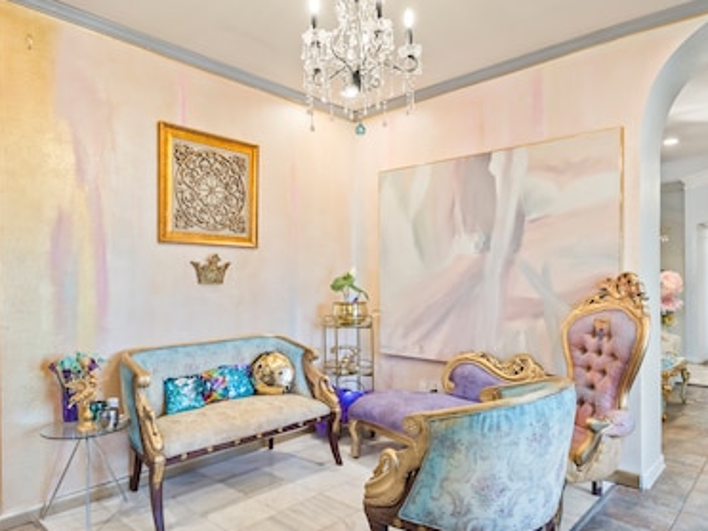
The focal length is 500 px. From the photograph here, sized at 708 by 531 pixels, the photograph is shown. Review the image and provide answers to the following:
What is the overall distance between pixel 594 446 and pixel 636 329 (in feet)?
2.55

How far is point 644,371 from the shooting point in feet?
10.6

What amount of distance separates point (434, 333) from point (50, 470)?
2880mm

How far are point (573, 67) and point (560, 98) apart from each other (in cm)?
20

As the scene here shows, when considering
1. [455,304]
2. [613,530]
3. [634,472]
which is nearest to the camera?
[613,530]

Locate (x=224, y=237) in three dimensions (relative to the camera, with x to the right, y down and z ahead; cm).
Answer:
(-97, -19, 374)

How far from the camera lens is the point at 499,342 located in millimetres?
3805

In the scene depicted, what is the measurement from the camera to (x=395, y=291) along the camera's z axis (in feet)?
14.7

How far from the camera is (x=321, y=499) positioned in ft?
9.89

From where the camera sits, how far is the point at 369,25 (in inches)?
88.3

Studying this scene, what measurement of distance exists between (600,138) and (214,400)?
3.09m

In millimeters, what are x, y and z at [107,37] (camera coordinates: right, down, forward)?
(-1539, -1412, 3196)

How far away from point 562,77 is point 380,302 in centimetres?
227

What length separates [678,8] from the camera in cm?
304

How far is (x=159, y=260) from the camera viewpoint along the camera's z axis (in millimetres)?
3395

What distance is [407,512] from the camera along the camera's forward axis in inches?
75.5

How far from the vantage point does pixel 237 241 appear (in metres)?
3.83

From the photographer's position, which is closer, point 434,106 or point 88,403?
point 88,403

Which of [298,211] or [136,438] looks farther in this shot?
[298,211]

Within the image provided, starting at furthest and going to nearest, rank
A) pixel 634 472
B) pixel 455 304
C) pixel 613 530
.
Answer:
pixel 455 304 → pixel 634 472 → pixel 613 530

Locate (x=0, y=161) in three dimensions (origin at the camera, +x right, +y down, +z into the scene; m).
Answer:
(-1.90, -0.55, 2.70)

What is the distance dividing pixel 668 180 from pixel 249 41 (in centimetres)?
645
